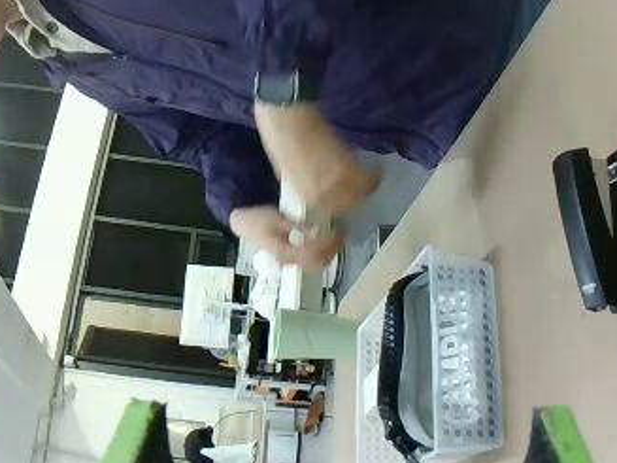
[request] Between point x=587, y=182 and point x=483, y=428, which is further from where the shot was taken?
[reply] point x=483, y=428
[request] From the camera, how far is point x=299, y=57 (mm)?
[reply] 607 mm
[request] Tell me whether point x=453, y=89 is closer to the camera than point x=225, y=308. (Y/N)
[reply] Y
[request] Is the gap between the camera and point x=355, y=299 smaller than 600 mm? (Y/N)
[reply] N
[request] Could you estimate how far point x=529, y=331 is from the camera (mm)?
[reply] 600 mm
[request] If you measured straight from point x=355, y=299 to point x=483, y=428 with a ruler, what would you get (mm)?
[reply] 692 mm
